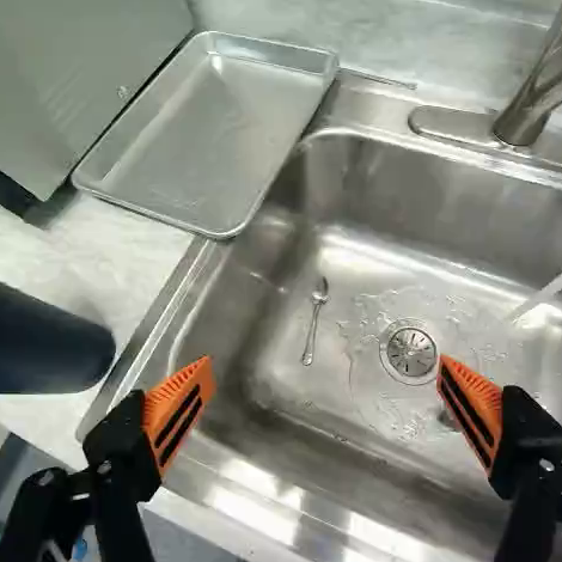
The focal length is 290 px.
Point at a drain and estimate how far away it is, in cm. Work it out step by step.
Location: (409, 350)
Edge pixels: (408, 319), (408, 384)
Apparent size = 384 - 319 = 65 px
True size: about 11.2 cm
Distance = focal length * true size / apparent size = 290 * 11.2 / 65 = 50.0 cm
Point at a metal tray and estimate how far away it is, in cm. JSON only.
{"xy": [196, 151], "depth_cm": 38.1}
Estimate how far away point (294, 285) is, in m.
0.51
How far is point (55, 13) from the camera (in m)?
0.26
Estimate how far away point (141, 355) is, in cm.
29.1
